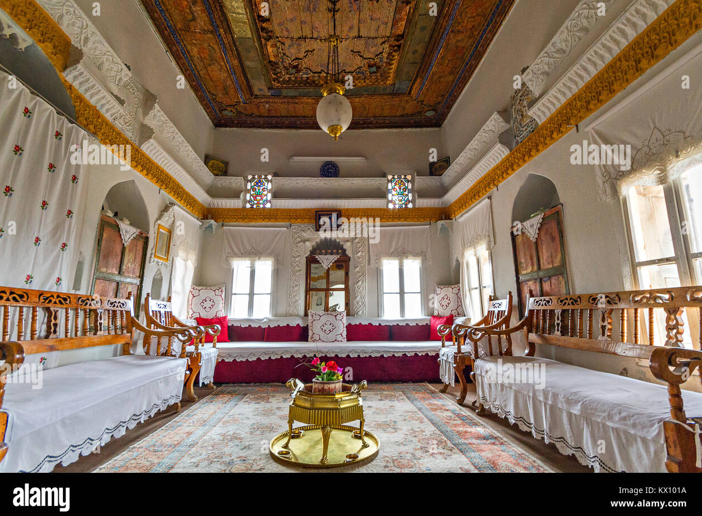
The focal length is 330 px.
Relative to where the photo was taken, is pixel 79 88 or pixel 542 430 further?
pixel 79 88

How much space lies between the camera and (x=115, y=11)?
4183 millimetres

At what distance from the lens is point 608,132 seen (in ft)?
10.2

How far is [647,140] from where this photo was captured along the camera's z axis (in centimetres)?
270

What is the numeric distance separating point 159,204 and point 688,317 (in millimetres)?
6619

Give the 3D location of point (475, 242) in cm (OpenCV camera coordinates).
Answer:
(229, -29, 609)

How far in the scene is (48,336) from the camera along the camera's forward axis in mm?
3090

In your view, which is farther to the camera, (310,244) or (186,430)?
(310,244)

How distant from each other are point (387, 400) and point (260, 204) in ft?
16.6

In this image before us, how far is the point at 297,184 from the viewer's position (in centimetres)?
755

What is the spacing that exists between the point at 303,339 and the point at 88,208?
13.6 ft

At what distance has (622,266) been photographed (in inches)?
118

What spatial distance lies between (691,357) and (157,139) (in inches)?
258

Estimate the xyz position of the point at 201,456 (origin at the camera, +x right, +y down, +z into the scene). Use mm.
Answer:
(-1189, 1577, 2624)

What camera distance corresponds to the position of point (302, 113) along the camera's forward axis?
24.7 feet

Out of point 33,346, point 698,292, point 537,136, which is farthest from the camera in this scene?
point 537,136

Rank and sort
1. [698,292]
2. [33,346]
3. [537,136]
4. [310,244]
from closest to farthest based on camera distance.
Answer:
[698,292]
[33,346]
[537,136]
[310,244]

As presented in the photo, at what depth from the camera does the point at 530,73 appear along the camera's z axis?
4271mm

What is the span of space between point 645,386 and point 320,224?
5.94 metres

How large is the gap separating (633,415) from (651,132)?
7.40ft

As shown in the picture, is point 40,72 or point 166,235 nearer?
point 40,72

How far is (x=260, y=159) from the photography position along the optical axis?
25.3ft

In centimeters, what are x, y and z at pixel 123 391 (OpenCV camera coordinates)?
(-190, 111, 274)
